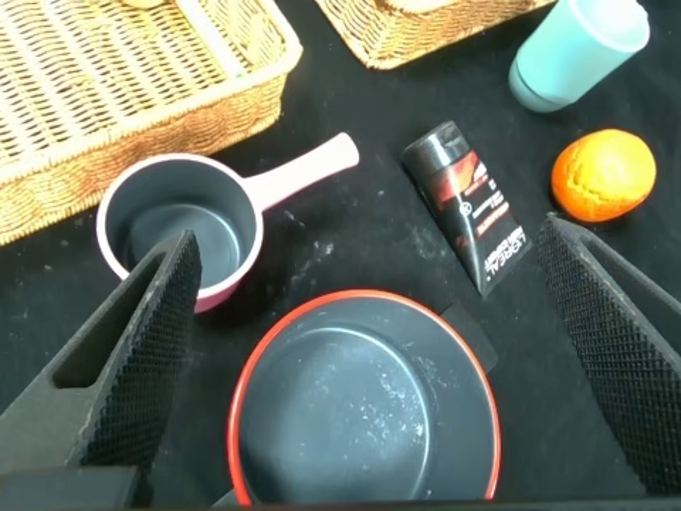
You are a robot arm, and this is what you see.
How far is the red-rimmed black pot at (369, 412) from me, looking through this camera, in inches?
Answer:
11.8
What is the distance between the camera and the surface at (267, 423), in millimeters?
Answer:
277
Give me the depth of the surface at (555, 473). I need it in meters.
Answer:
0.323
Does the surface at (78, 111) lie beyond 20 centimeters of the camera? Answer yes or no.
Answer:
yes
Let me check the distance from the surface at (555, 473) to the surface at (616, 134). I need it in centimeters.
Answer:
26.7
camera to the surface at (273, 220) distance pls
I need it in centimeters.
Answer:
32.6
